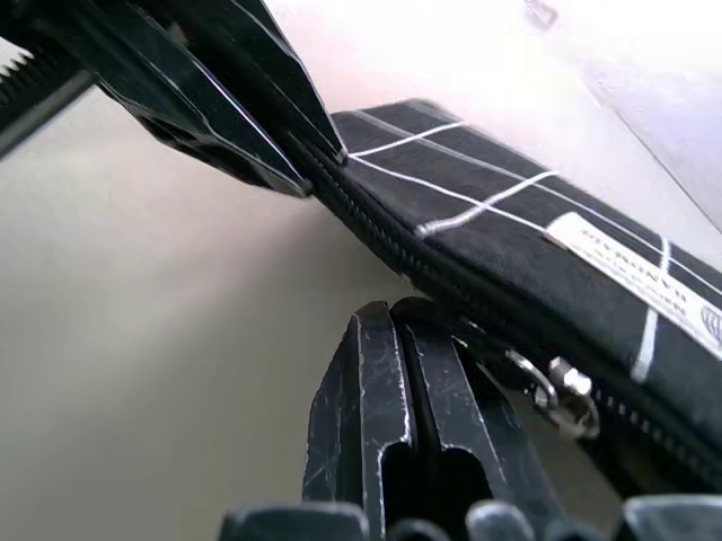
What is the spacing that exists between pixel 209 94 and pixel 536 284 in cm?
7.2

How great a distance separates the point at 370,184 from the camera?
94 mm

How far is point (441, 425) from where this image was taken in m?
0.059

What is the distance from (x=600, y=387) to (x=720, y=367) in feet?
0.090

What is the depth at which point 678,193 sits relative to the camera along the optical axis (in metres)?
0.185

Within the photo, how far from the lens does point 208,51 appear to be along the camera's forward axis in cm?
9.3

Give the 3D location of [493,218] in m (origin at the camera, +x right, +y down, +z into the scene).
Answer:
(0.029, -0.011, 0.093)

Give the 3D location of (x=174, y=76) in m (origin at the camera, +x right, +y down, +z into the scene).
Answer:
(-0.036, -0.039, 0.087)

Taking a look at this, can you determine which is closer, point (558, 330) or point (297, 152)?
point (558, 330)

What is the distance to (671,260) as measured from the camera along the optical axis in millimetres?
106

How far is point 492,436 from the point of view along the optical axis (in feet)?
0.194

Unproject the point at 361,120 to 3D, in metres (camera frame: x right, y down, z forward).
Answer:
(0.002, -0.044, 0.130)

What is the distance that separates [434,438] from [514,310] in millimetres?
26

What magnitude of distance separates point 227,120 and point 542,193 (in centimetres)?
7.8

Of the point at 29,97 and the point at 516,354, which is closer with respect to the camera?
the point at 516,354

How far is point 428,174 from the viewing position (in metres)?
0.107

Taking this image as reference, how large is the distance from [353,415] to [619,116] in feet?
0.701

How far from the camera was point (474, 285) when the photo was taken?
7.5 centimetres

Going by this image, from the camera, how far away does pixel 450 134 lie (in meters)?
0.137

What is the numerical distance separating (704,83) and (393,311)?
234mm

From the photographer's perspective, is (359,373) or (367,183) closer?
(359,373)
